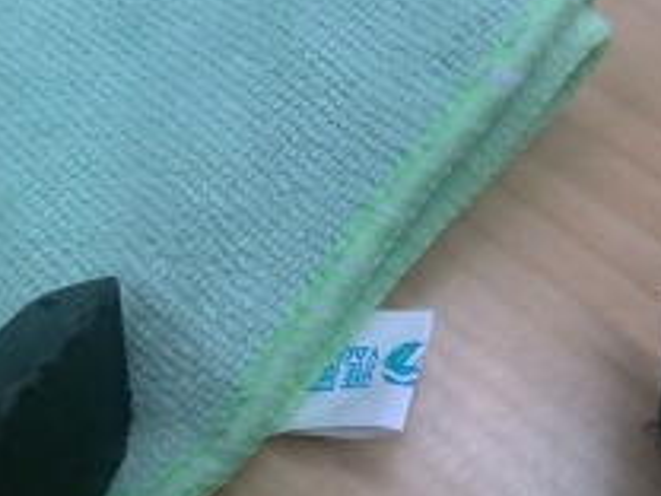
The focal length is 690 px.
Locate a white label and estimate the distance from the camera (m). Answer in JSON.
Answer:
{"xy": [363, 373], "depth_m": 0.093}

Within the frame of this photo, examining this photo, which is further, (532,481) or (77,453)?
(532,481)

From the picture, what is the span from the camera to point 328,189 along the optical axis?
0.304ft

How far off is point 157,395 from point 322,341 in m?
0.022

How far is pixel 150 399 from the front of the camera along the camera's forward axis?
8.9cm

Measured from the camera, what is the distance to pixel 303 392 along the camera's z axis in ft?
0.297

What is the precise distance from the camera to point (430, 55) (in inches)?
3.70

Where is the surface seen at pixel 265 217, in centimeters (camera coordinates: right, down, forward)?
(-0.9, -0.4, 9.3)

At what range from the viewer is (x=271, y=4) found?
0.101m

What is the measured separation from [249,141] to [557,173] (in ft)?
0.186

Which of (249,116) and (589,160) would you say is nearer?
(249,116)

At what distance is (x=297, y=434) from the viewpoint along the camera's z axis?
9.8 cm

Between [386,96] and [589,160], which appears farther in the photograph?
[589,160]

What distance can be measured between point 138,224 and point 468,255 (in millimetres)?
53

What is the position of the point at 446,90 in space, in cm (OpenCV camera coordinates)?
(1.5, -2.1, 9.3)

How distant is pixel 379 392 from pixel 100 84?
6.2cm

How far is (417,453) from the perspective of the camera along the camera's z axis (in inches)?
3.89

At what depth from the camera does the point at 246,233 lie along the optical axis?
0.304ft
